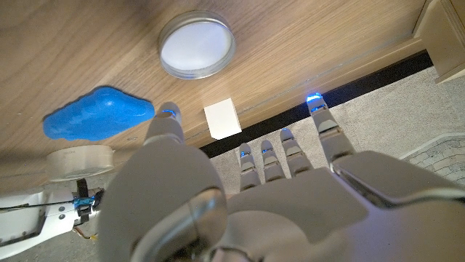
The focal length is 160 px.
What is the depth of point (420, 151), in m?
0.47
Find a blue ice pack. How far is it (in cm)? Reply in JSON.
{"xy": [109, 111], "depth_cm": 21.3}
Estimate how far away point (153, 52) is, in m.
0.18
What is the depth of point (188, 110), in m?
0.35
